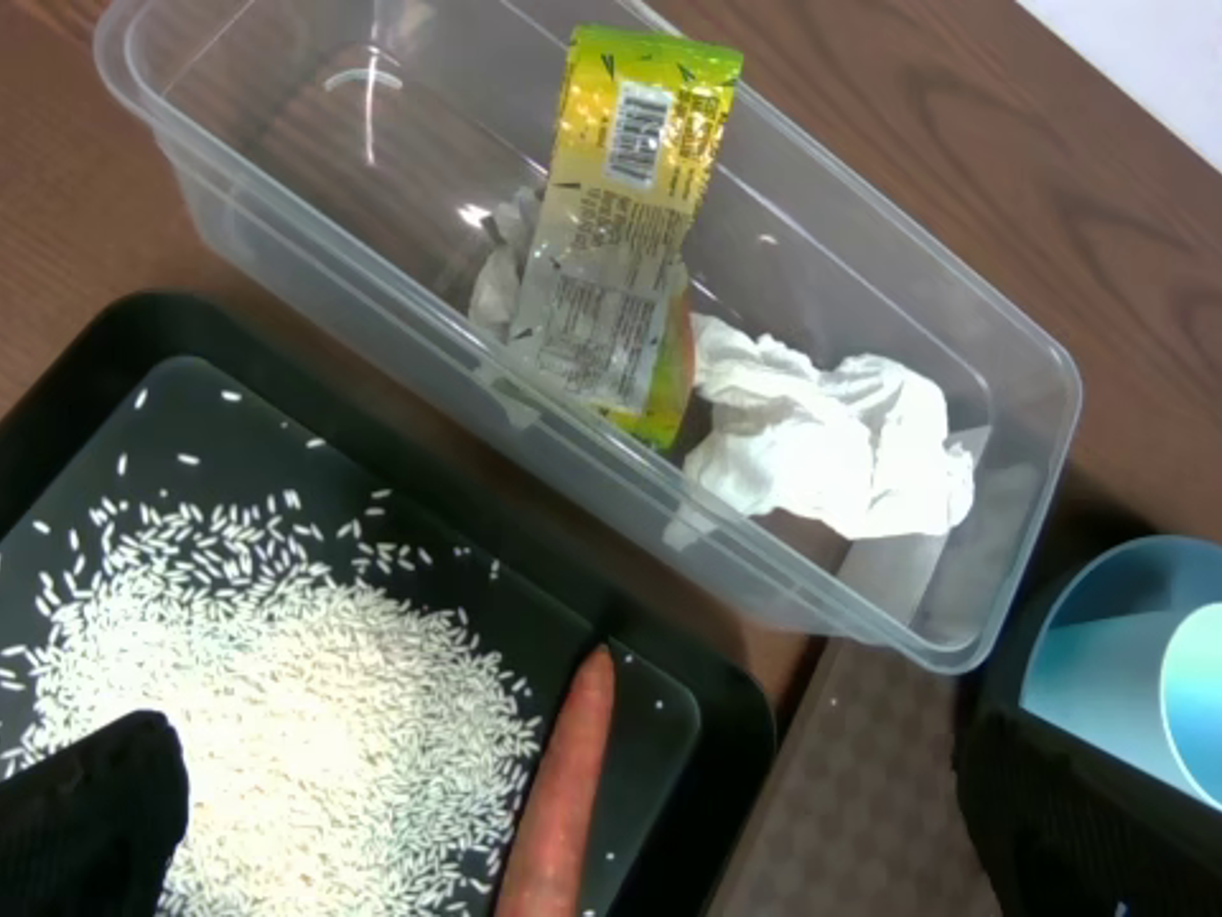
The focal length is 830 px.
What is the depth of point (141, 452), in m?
0.28
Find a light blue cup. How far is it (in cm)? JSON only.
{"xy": [1151, 673], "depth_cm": 29.8}
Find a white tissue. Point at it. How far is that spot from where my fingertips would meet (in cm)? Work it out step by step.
Where the fingertips would meet: pixel (558, 752), depth ~ 9.5 cm
White tissue: pixel (823, 449), depth ~ 30.6 cm
Forward = object depth - fingertip depth = 30.6 - 9.5 = 21.1 cm
Right of the fingertips ~ 9.6 cm
Down from the fingertips ~ -3.8 cm
Total distance = sqrt(forward**2 + right**2 + down**2) = sqrt(21.1**2 + 9.6**2 + (-3.8)**2) = 23.5 cm
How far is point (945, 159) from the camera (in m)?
0.43
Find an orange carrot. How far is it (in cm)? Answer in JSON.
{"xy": [540, 857], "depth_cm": 28.0}
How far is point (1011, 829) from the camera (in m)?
0.08
